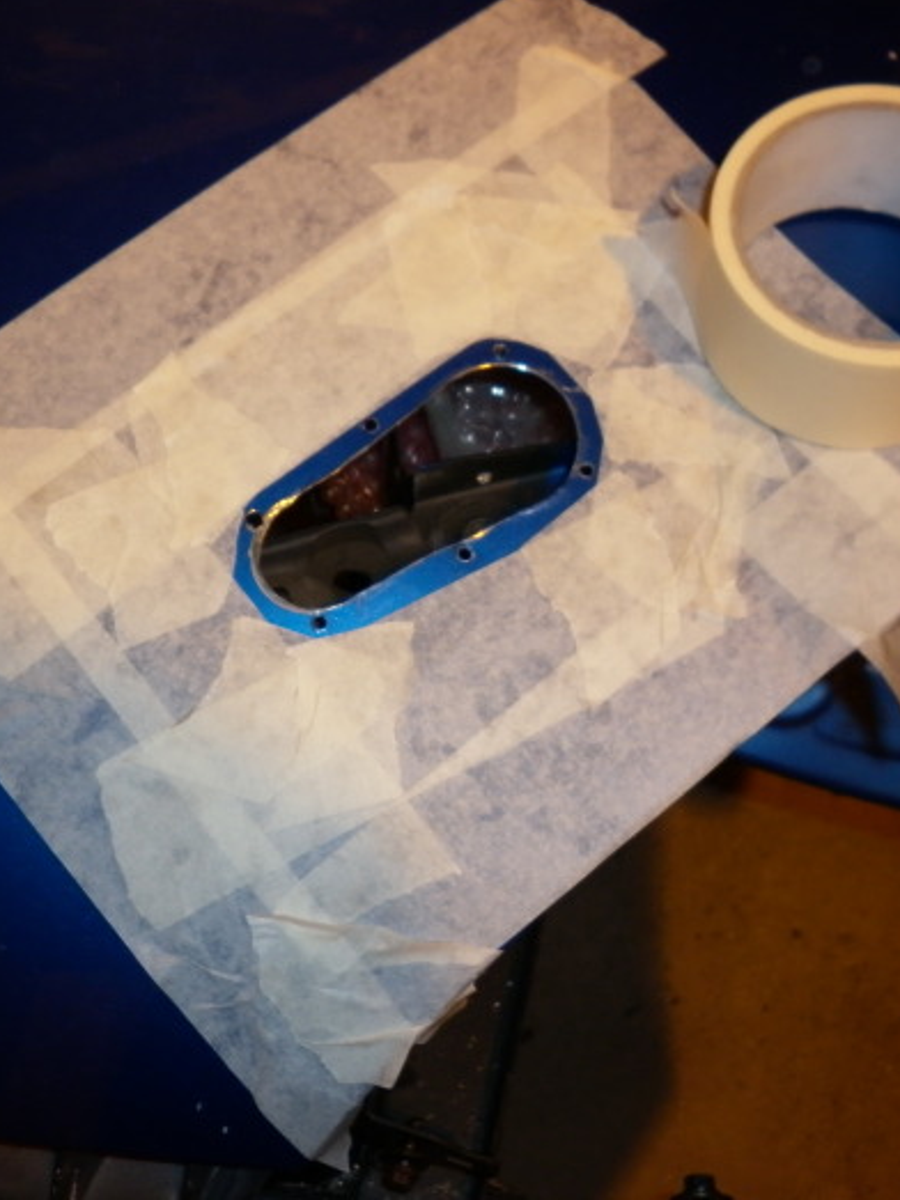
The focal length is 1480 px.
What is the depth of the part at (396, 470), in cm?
43.5
